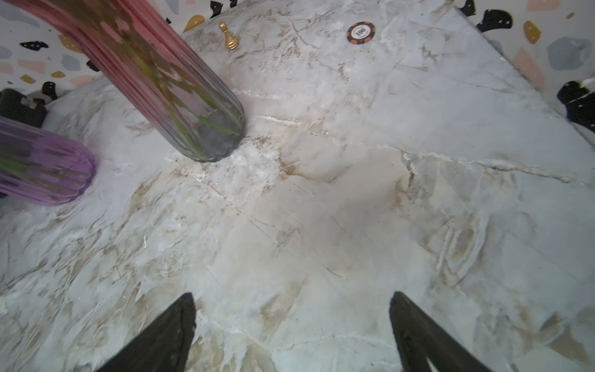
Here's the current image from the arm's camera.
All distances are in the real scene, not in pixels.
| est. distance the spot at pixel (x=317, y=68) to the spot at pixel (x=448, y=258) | 27 centimeters. |
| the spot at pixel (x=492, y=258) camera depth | 18 centimeters. |
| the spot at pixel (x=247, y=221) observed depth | 25 centimeters. |
